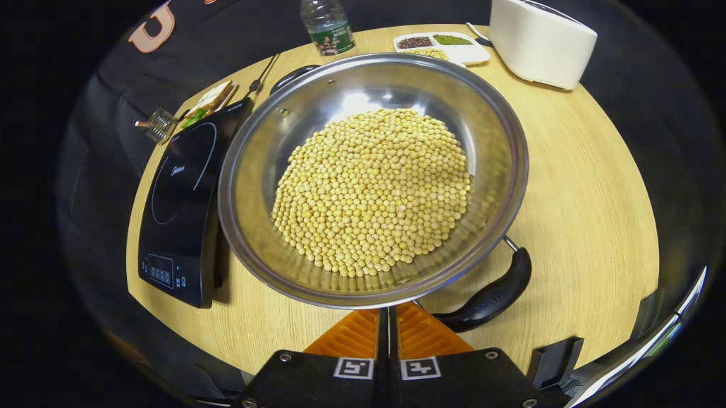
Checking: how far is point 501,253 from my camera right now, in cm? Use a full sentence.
The depth of point 501,253 is 14.9 centimetres.

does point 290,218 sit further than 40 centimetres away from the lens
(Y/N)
N

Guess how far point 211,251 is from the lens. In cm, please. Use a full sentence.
In camera coordinates, point 211,251 has a depth of 18.4 centimetres.

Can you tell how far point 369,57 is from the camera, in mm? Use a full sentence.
Point 369,57 is at a depth of 171 millimetres.

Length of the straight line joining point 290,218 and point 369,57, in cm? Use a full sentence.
The segment joining point 290,218 and point 369,57 has a length of 18.3 centimetres.

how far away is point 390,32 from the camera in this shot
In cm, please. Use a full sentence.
Point 390,32 sits 34.5 centimetres from the camera.

